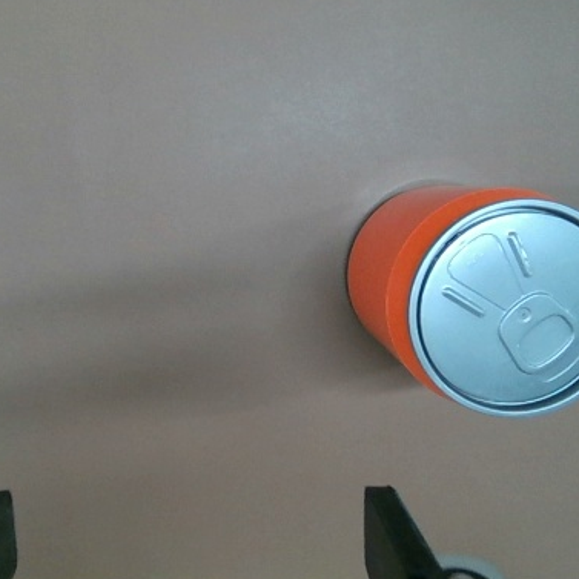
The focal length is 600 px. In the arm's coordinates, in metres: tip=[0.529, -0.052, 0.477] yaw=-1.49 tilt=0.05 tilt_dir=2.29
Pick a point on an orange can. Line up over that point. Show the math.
Orange can: at (493, 289)
Where the gripper would land: (233, 270)
Offset right in the image ≈ 0.196 m
Offset up in the image ≈ 0.009 m, ignoring height (the point only appears below the landing spot because of the viewpoint)
Image right, in the arm's axes = (cos(yaw), sin(yaw)) = (cos(-1.49), sin(-1.49)) = (0.081, -0.997)
Image up, in the arm's axes = (-sin(yaw), cos(yaw)) = (0.997, 0.081)
Move = offset right × image right + offset up × image up = 0.196 × (0.081, -0.997) + 0.009 × (0.997, 0.081) = (0.025, -0.195) m
Goal = tip + move = (0.529, -0.052) + (0.025, -0.195) = (0.554, -0.247) m
Length of the move = √(0.025² + (-0.195)²) = 0.197 m
Lined up to begin with (within 0.02 m)? 0.197 ≥ 0.02, so no
